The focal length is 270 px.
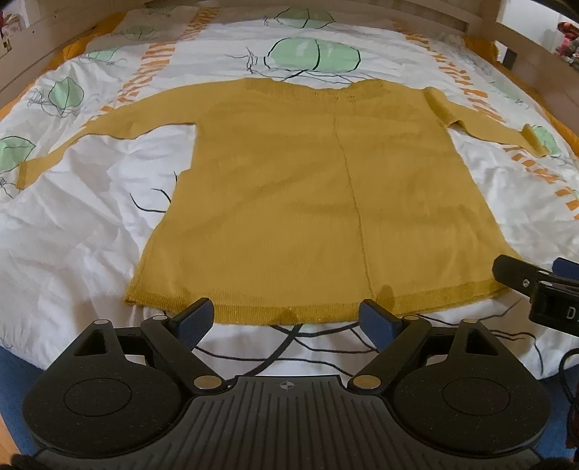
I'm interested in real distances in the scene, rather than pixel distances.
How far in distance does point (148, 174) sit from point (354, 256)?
26.4 cm

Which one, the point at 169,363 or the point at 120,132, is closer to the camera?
the point at 169,363

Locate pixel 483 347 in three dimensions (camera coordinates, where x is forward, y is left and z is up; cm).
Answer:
(7.0, -6.9, -3.7)

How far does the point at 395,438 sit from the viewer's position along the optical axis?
4.1 cm

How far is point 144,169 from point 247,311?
238mm

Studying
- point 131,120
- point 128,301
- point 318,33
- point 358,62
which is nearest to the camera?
point 128,301

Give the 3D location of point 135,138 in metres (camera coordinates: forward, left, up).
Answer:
(0.356, 0.239, 0.164)

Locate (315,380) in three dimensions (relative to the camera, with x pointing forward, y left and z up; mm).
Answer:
(63, -8, -36)

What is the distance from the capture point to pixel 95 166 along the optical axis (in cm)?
28.8

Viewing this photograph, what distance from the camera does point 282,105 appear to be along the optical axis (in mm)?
392

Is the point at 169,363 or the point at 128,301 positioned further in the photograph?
the point at 128,301

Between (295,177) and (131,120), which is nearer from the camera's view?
(295,177)

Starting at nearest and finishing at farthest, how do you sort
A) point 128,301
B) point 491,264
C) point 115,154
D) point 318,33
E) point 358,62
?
1. point 128,301
2. point 491,264
3. point 115,154
4. point 358,62
5. point 318,33

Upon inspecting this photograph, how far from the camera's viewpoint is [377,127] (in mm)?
359

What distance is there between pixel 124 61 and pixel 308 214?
75.1 cm

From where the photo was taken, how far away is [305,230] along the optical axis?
25.3cm

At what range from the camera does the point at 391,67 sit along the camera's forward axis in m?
0.52

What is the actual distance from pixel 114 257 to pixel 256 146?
216 mm

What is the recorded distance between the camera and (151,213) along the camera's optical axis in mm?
275

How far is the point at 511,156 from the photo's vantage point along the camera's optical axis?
0.35 meters

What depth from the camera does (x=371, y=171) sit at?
30.2 centimetres

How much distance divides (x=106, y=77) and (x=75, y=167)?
0.49m

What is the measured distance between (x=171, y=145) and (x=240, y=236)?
0.654ft
